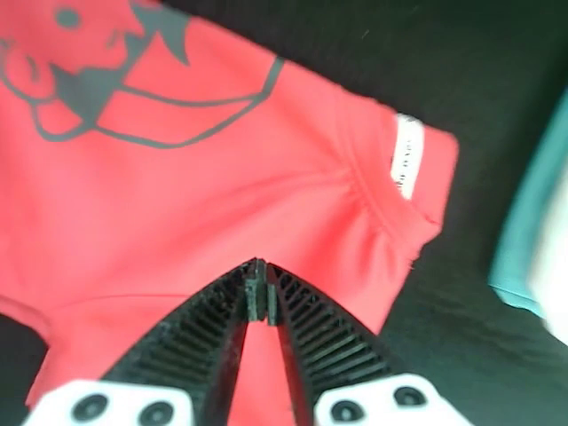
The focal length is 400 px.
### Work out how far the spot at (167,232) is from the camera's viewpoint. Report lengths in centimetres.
18.8 centimetres

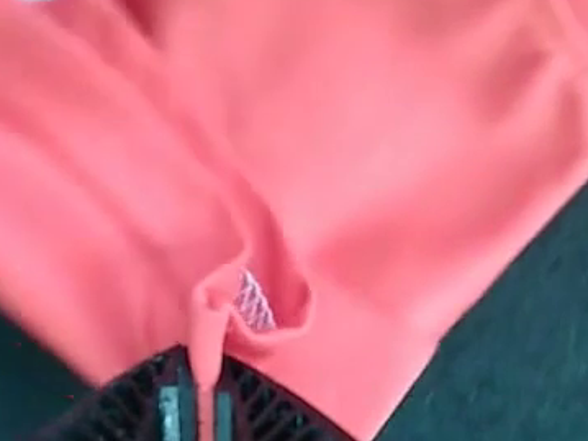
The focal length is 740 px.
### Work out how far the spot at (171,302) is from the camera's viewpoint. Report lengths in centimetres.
14.0 centimetres

